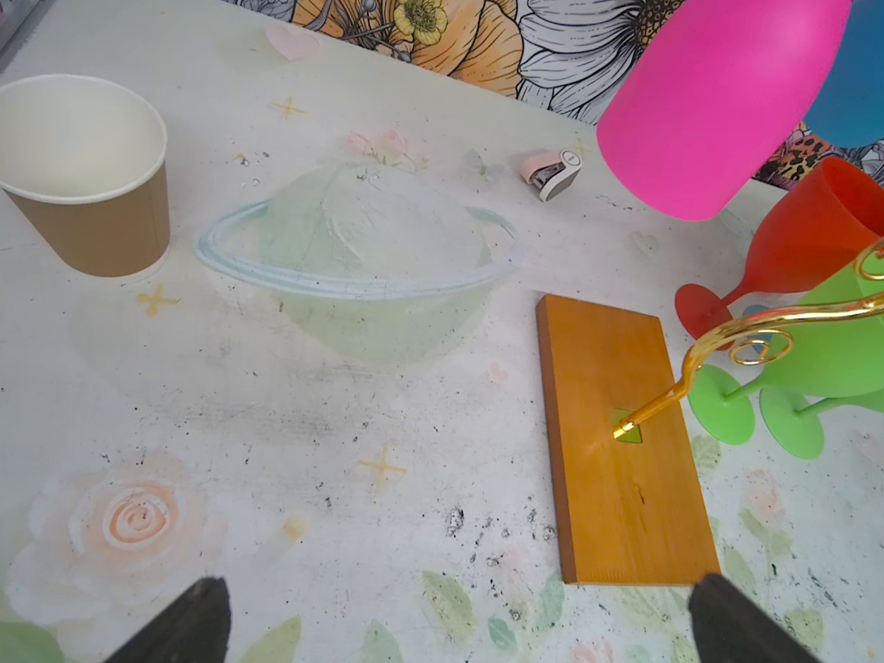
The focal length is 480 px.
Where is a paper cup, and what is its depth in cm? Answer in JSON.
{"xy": [67, 137], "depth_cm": 28.6}
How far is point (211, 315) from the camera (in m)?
0.330
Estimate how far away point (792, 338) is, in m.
0.345
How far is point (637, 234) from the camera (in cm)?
52.9
